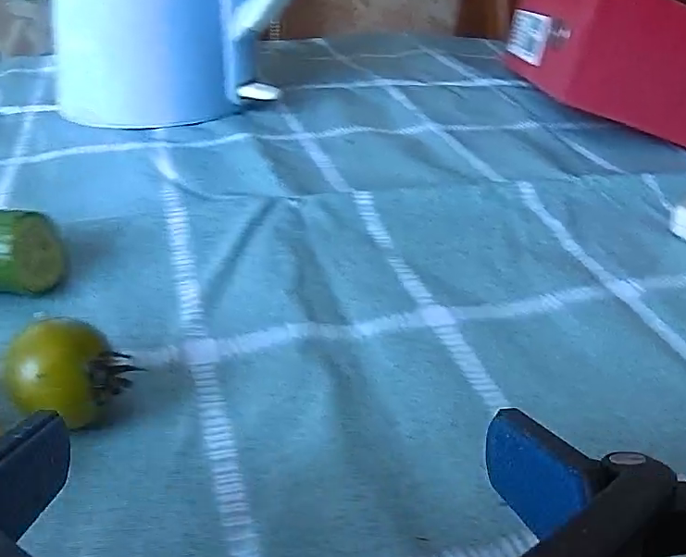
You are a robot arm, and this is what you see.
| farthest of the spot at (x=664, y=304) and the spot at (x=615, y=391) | the spot at (x=664, y=304) |
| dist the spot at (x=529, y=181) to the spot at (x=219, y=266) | 8 inches |
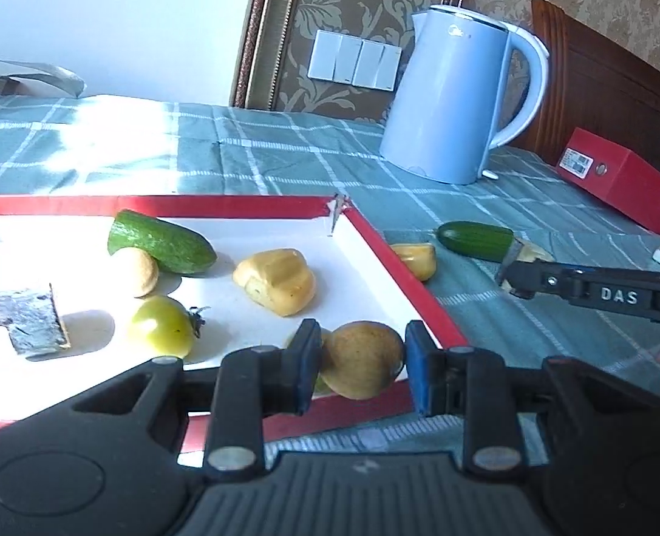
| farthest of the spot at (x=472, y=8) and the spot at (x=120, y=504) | the spot at (x=472, y=8) |
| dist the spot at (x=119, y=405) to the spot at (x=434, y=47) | 23 inches |
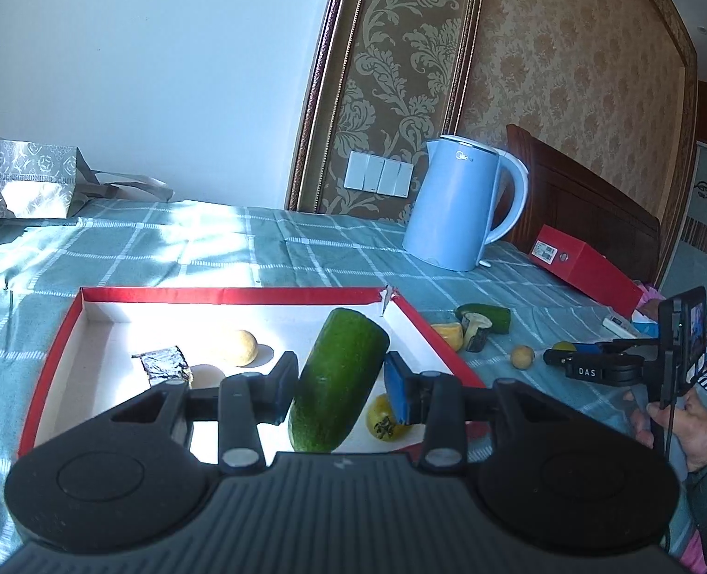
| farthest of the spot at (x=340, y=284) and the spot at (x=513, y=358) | the spot at (x=340, y=284) |
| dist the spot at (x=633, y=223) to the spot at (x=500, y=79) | 49 inches |
